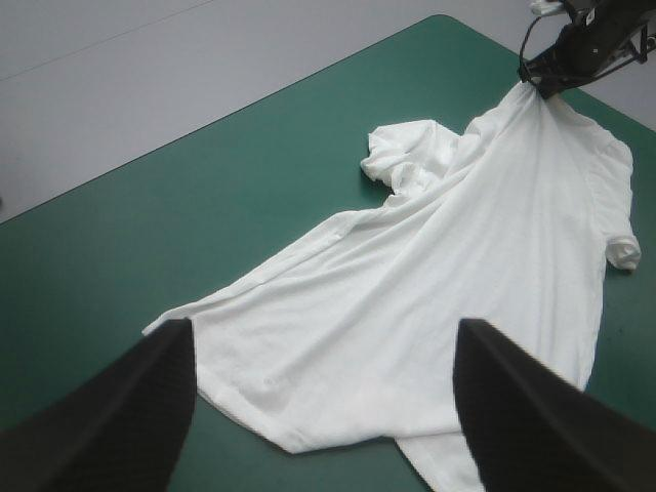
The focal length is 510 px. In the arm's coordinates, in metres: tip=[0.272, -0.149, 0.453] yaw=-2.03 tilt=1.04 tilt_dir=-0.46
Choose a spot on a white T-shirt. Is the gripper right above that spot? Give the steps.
White T-shirt: pixel (324, 349)
Spot straight below the gripper: below the image
Error right in the image ≈ -0.001 m
Error up in the image ≈ 0.177 m
Image right, in the arm's axes = (cos(yaw), sin(yaw)) = (cos(-2.03), sin(-2.03)) = (-0.443, -0.896)
Image up, in the arm's axes = (-sin(yaw), cos(yaw)) = (0.896, -0.443)
Move = error right × image right + error up × image up = -0.001 × (-0.443, -0.896) + 0.177 × (0.896, -0.443) = (0.159, -0.078) m
Target = tip + move = (0.272, -0.149) + (0.159, -0.078) = (0.431, -0.227) m
Length of the move = √(0.159² + (-0.078)²) = 0.177 m
Lined up (within 0.02 m)? 0.177 ≥ 0.02, so no
